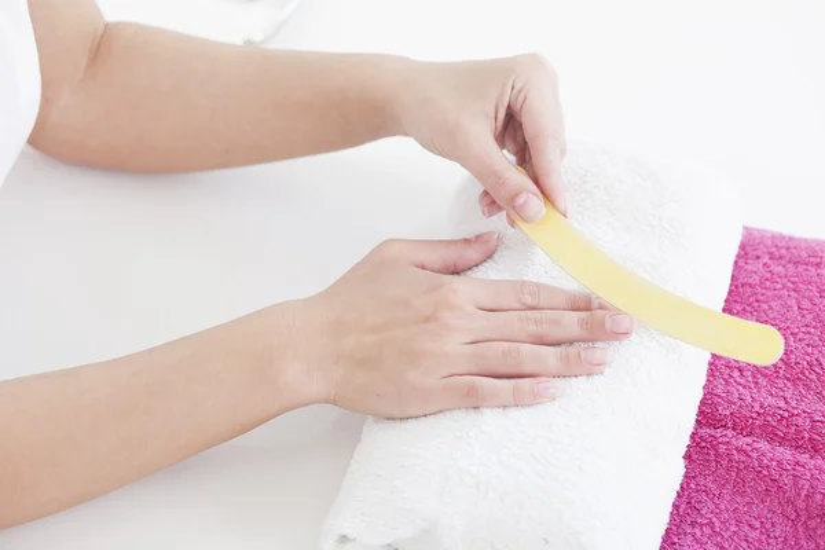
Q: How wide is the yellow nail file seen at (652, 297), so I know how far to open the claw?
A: 20 mm wide.
